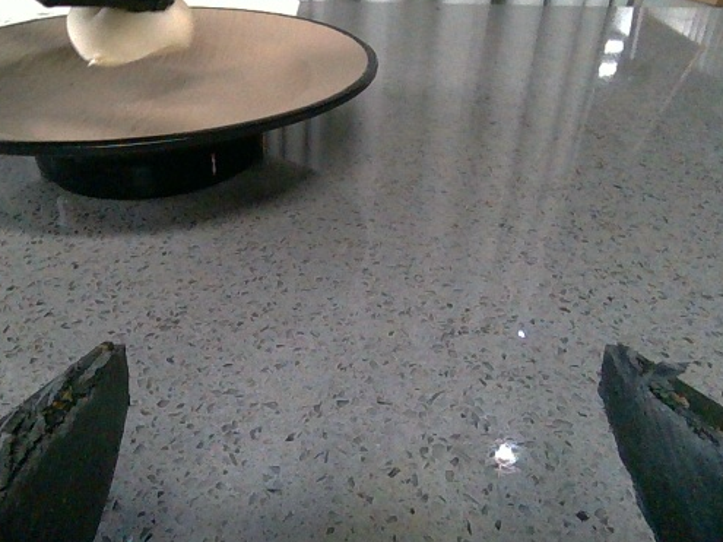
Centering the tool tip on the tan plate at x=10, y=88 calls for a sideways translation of 15.8 centimetres to the left.
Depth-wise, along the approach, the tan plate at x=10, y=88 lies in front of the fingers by 21.2 centimetres.
